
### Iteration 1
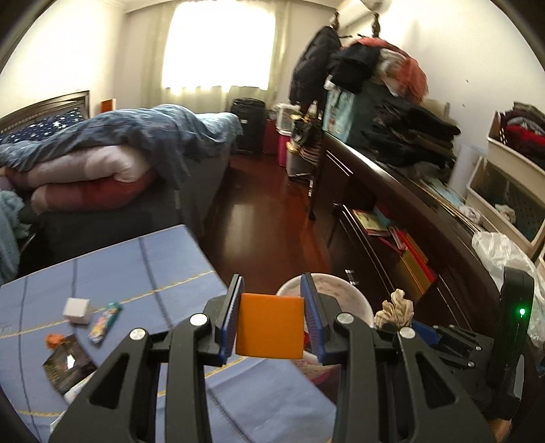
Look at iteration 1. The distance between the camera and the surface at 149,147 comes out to thirty-eight centimetres.
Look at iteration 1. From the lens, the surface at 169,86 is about two hundred seventeen centimetres away.

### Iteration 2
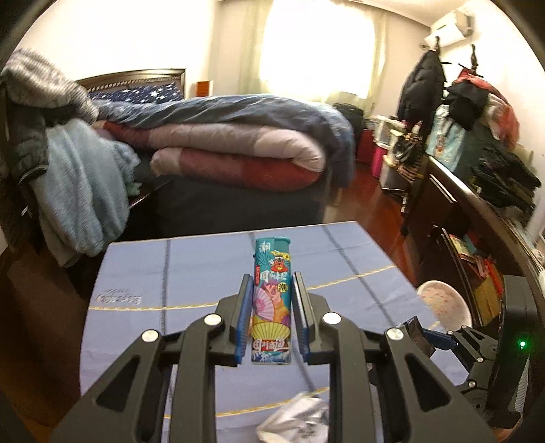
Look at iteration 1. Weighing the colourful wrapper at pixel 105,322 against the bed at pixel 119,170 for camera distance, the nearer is the colourful wrapper.
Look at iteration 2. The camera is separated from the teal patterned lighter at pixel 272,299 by eleven centimetres.
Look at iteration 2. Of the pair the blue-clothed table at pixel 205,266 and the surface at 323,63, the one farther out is the surface at 323,63.
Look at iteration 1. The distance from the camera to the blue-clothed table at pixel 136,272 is thirty centimetres.
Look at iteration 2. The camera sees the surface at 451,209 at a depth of seventy-five centimetres.
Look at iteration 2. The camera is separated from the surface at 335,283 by thirty-three centimetres.
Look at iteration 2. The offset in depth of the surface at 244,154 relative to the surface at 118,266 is twenty-three centimetres.
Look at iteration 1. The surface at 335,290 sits forty-eight centimetres from the camera.
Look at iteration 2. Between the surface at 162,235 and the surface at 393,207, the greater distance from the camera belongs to the surface at 393,207.
